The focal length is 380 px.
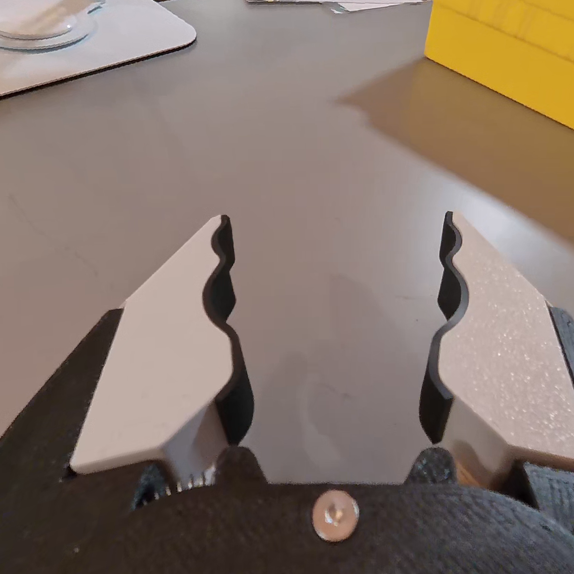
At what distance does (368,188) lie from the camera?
0.255 m

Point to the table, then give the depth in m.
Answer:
(231, 172), 0.261 m

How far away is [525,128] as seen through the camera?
0.975ft

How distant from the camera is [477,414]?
2.54 inches

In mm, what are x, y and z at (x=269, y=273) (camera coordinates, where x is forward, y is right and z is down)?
(217, -8, -9)

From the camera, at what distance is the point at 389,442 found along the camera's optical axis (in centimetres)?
16.9

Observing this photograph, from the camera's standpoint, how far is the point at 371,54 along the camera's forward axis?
0.359m

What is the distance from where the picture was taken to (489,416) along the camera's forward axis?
0.064 metres

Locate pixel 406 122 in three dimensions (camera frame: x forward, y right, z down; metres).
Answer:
(0.298, 0.102, -0.139)

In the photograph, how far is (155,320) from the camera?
9.2 cm

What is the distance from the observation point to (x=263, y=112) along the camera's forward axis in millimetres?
301
